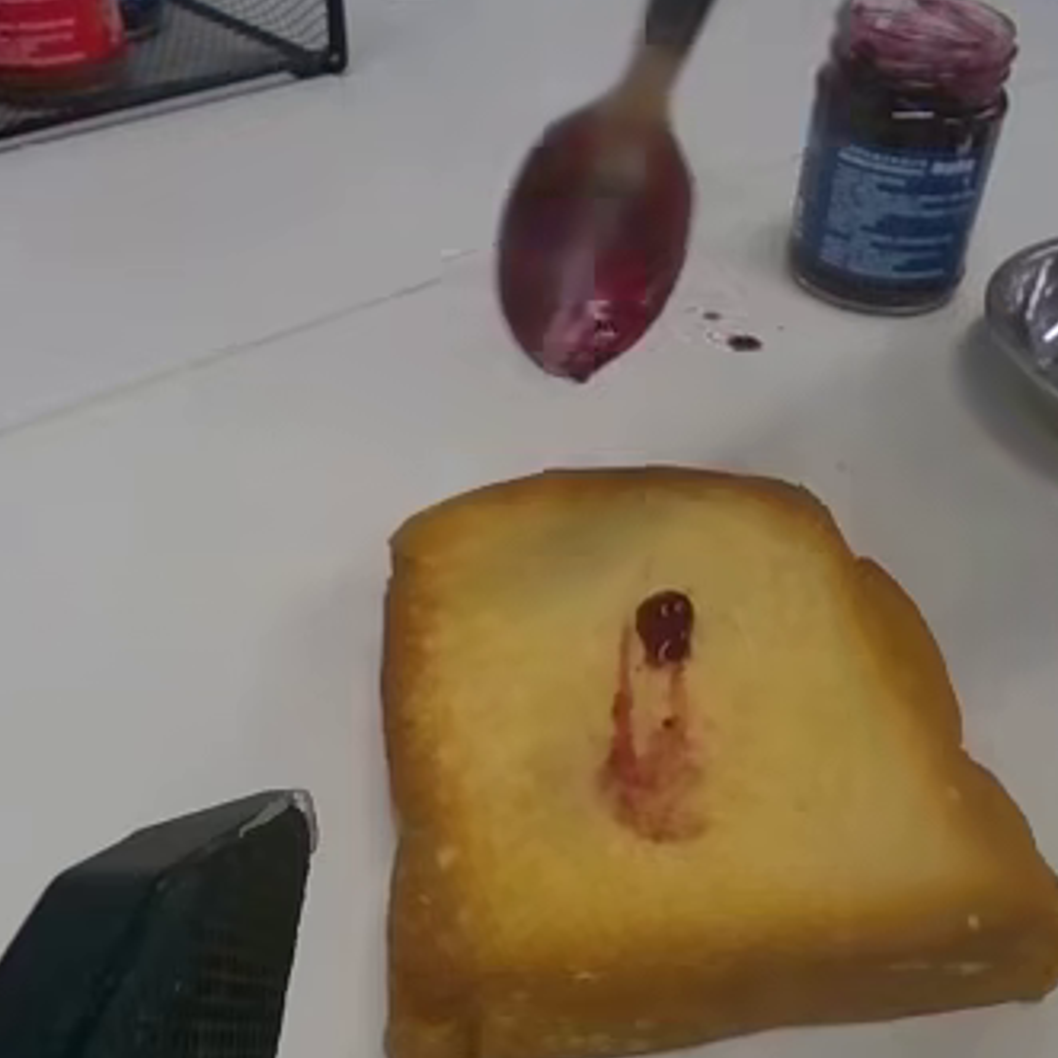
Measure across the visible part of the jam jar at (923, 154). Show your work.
True span ≈ 5.3 cm
Edge pixels: (809, 133), (985, 166)
Span in pixels = √((985 - 809)² + (166 - 133)²) = 179 px
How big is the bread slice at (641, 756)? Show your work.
True span ≈ 10.6 cm
Edge pixels: (393, 792), (956, 712)
Span in pixels = √((956 - 393)² + (792 - 712)²) = 569 px
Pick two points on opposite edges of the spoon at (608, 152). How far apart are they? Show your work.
True span ≈ 2.3 cm
Edge pixels: (539, 140), (684, 166)
Span in pixels = √((684 - 539)² + (166 - 140)²) = 147 px
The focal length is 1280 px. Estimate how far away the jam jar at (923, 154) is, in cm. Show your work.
Distance from the camera = focal length × true span / span in pixels = 1280 × 5.3 / 179 = 37.9 cm
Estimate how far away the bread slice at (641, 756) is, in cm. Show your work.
Distance from the camera = focal length × true span / span in pixels = 1280 × 10.6 / 569 = 23.8 cm
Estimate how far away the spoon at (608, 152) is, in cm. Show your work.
Distance from the camera = focal length × true span / span in pixels = 1280 × 2.3 / 147 = 20.0 cm
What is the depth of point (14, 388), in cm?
31.7
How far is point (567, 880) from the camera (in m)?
0.209
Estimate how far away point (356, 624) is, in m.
0.265
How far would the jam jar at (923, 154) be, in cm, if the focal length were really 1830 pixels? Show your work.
Distance from the camera = focal length × true span / span in pixels = 1830 × 5.3 / 179 = 54.2 cm
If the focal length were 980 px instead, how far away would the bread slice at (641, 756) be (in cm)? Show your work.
Distance from the camera = focal length × true span / span in pixels = 980 × 10.6 / 569 = 18.3 cm
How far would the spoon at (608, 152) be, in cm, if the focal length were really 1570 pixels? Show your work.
Distance from the camera = focal length × true span / span in pixels = 1570 × 2.3 / 147 = 24.6 cm
